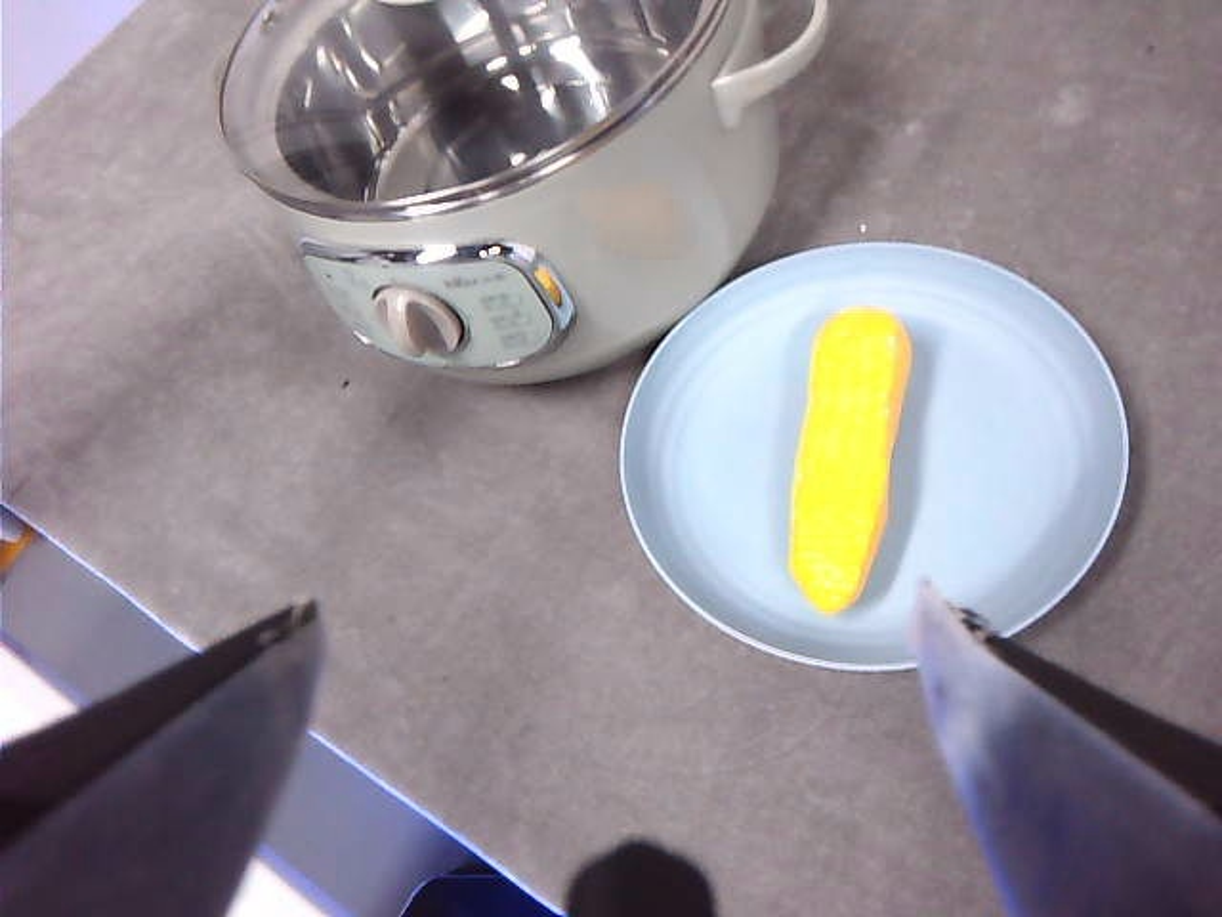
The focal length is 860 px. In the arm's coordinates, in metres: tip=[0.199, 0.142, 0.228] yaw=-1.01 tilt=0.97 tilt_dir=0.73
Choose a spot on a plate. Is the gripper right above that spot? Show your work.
Plate: pixel (1032, 365)
Spot straight below the gripper: (760, 850)
Error right in the image ≈ 0.132 m
Error up in the image ≈ 0.182 m
Image right, in the arm's axes = (cos(yaw), sin(yaw)) = (cos(-1.01), sin(-1.01)) = (0.532, -0.847)
Image up, in the arm's axes = (-sin(yaw), cos(yaw)) = (0.847, 0.532)
Move = error right × image right + error up × image up = 0.132 × (0.532, -0.847) + 0.182 × (0.847, 0.532) = (0.224, -0.015) m
Target = tip + move = (0.199, 0.142) + (0.224, -0.015) = (0.423, 0.127) m
Distance to move = √(0.224² + (-0.015)²) = 0.225 m
Lined up (within 0.02 m)? 0.225 ≥ 0.02, so no
